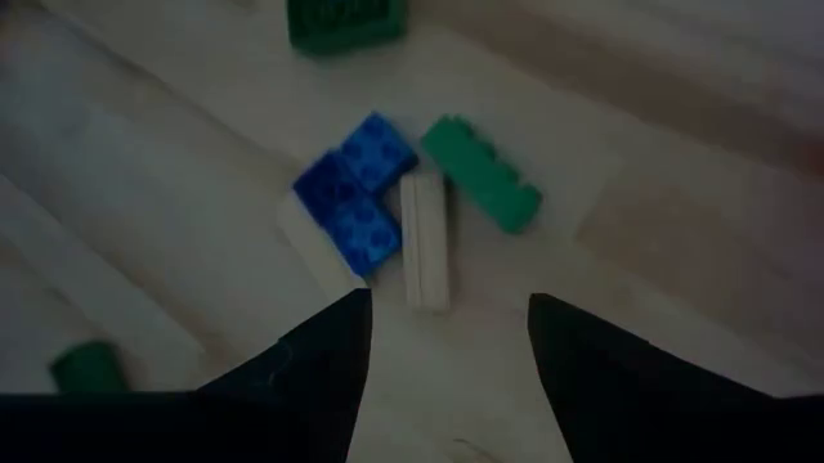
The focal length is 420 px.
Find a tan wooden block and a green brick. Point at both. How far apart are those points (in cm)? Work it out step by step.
Tan wooden block: pixel (425, 242), depth ≈ 22.8 cm
Green brick: pixel (479, 175), depth ≈ 19.6 cm
Difference across the image ≈ 4.0 cm
Depth difference = 22.8 - 19.6 = 3.2 cm
Total distance = sqrt(difference across the image^2 + depth difference^2) = sqrt(4.0^2 + 3.2^2) = 5.1 cm
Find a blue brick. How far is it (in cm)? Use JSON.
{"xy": [354, 193], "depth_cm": 22.8}
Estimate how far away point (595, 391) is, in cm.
7.5
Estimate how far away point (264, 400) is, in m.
0.054
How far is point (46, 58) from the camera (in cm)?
32.9
